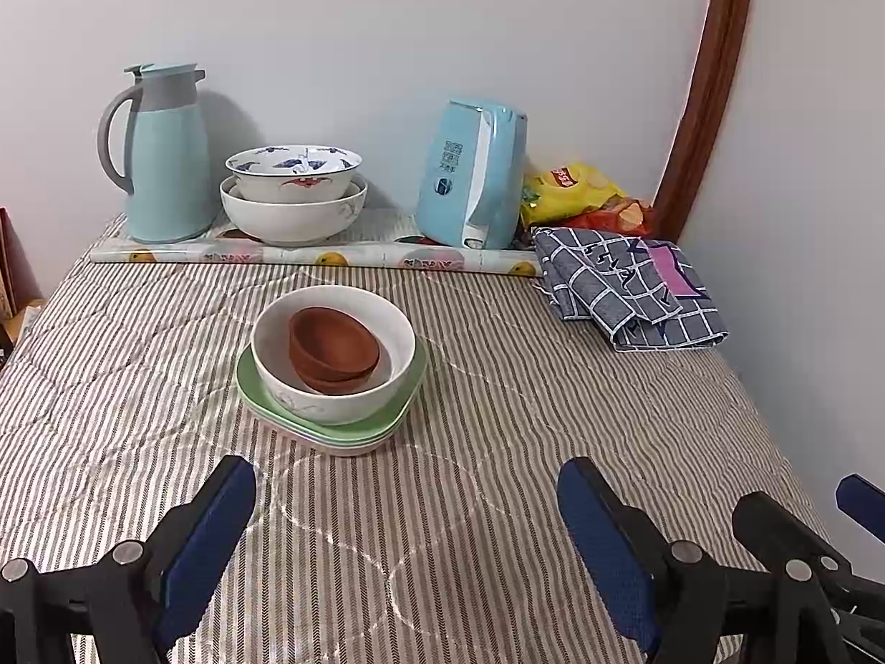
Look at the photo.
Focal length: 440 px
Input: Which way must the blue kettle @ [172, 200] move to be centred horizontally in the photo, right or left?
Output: Right.
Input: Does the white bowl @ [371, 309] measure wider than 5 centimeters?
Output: Yes.
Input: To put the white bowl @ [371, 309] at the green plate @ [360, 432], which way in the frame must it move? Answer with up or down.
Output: Down.
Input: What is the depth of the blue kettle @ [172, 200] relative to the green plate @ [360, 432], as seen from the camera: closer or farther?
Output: Farther.
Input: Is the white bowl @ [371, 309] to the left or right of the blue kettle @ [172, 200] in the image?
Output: Right.
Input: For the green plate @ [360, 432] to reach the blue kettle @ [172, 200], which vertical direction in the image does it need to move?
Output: Up.
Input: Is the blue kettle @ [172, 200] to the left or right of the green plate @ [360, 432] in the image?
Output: Left.
